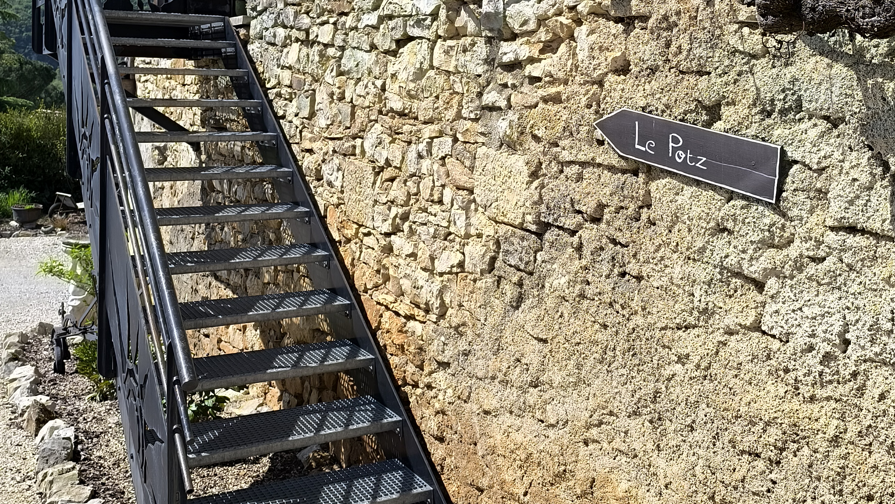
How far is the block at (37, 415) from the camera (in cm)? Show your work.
Endpoints: (24, 398), (36, 435)
True size ≈ 18.6 cm
Size in pixels = sqrt((36 - 24)^2 + (435 - 398)^2) = 39 px
Focal length ≈ 940 px
Depth = focal length * true size / size in pixels = 940 * 18.6 / 39 = 448.3 cm
